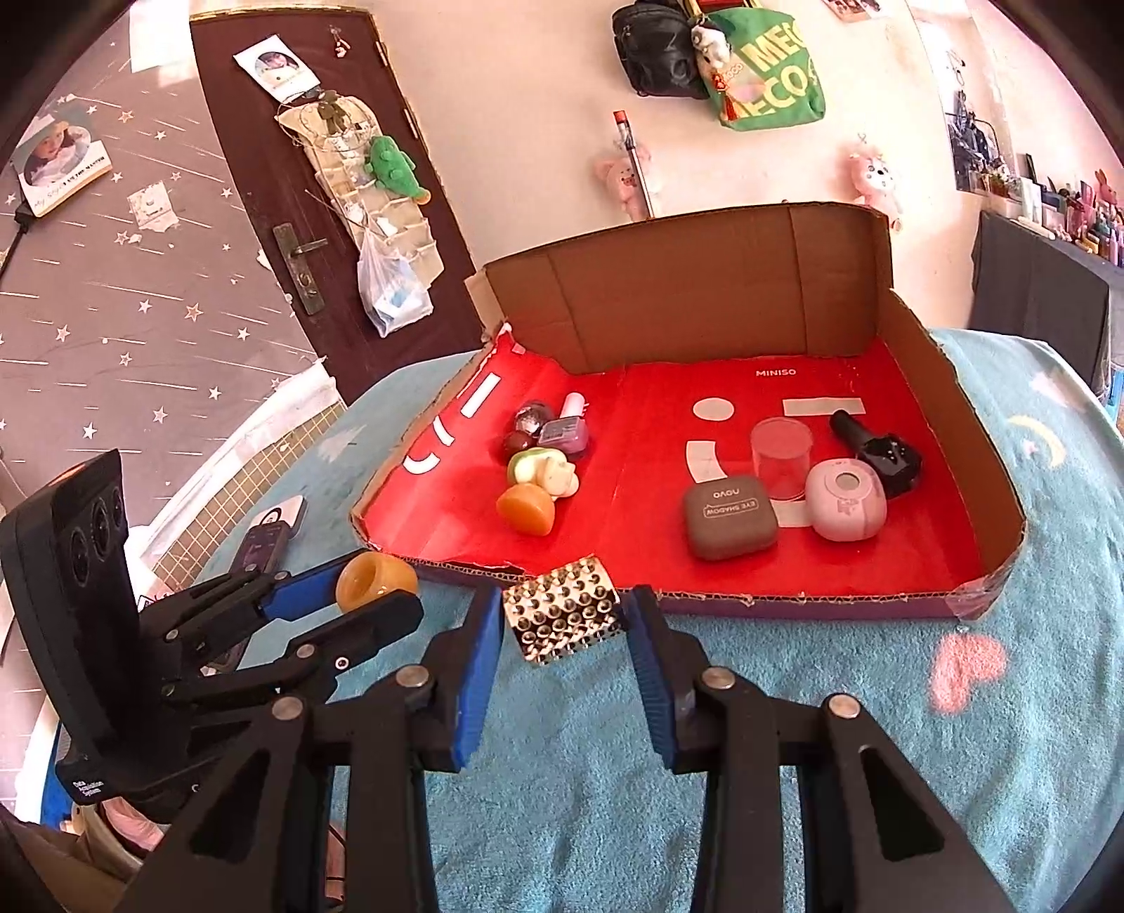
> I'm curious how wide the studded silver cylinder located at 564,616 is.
3 centimetres
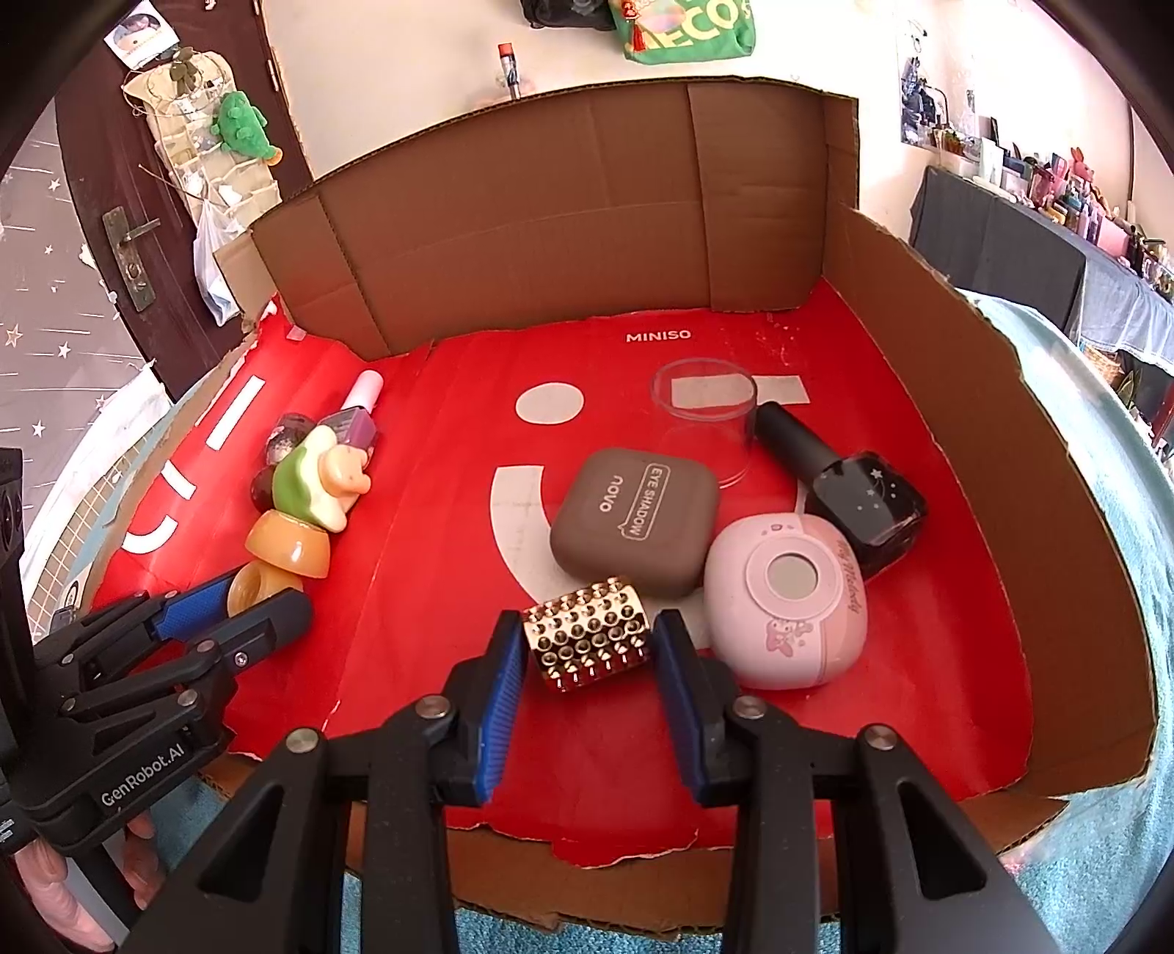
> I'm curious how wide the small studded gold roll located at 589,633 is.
3 centimetres
